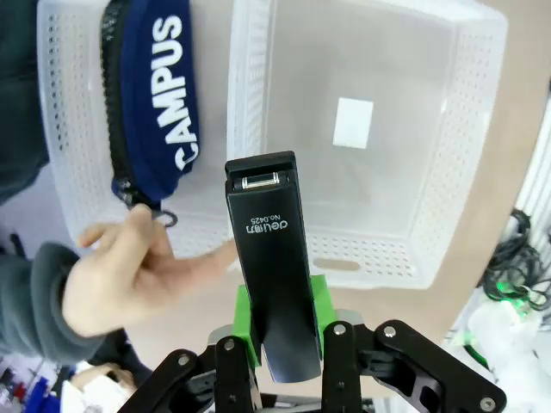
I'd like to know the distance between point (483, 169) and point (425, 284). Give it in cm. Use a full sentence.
Point (483, 169) and point (425, 284) are 15.2 centimetres apart.

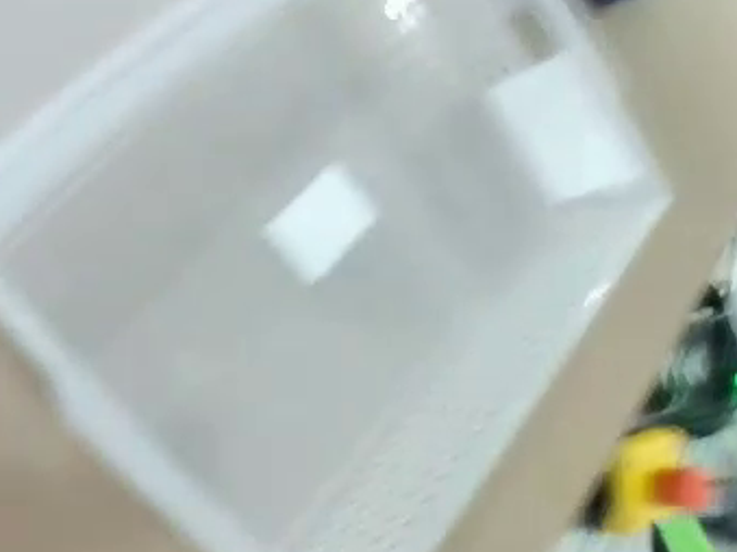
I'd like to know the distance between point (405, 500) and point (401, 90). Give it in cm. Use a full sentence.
Point (405, 500) and point (401, 90) are 21.0 centimetres apart.

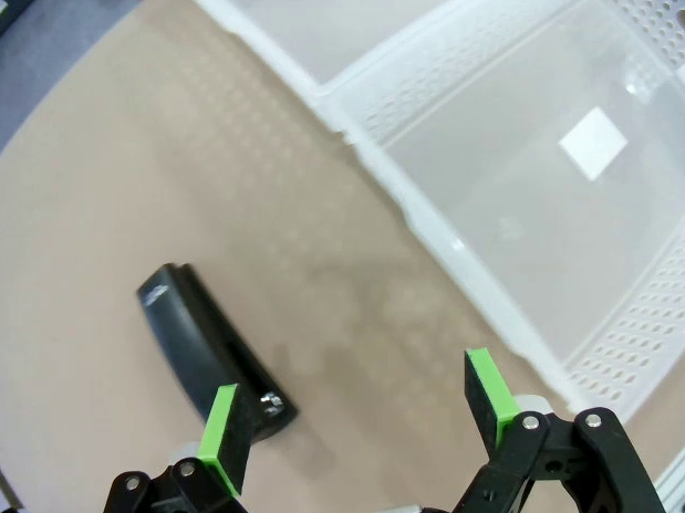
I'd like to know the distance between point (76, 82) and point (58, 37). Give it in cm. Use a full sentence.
Point (76, 82) and point (58, 37) are 171.6 centimetres apart.

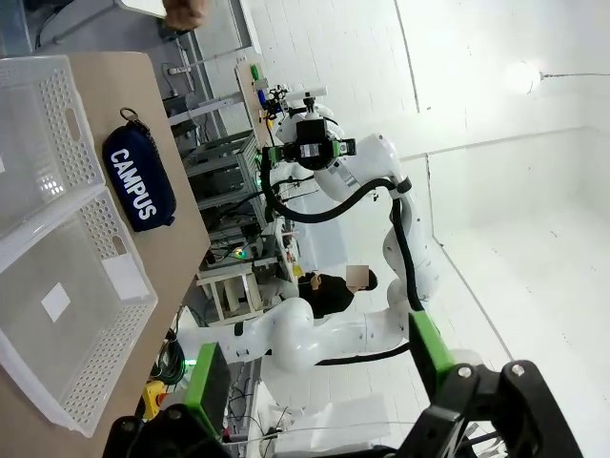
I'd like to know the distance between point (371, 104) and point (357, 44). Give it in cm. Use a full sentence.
Point (371, 104) and point (357, 44) are 73.1 centimetres apart.

